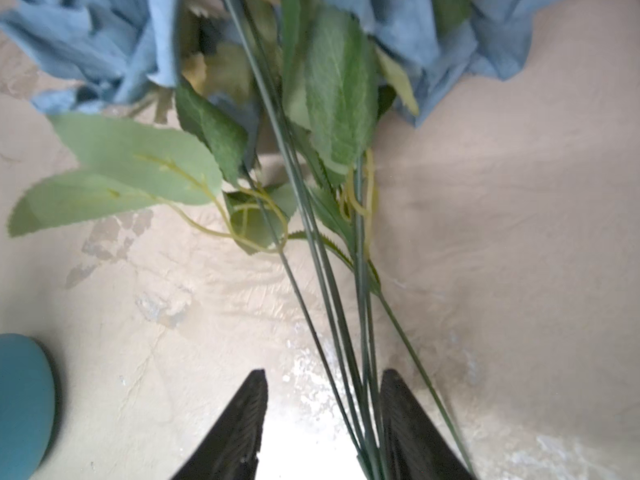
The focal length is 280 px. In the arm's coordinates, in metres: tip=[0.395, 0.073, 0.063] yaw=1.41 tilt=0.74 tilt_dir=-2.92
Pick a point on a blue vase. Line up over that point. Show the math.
Blue vase: at (12, 436)
Going straight down, the gripper lands at: (346, 365)
Offset right in the picture ≈ -0.200 m
Offset up in the picture ≈ -0.047 m
Picture right, in the arm's axes = (cos(yaw), sin(yaw)) = (cos(1.41), sin(1.41)) = (0.160, 0.987)
Picture up, in the arm's axes = (-sin(yaw), cos(yaw)) = (-0.987, 0.160)
Move = offset right · picture right + offset up · picture up = -0.200 · (0.160, 0.987) + (-0.047) · (-0.987, 0.160) = (0.014, -0.205) m
Target = tip + move = (0.395, 0.073) + (0.014, -0.205) = (0.409, -0.132) m
Distance to move = √(0.014² + (-0.205)²) = 0.205 m
Already lined up (within 0.02 m)? 0.205 ≥ 0.02, so no
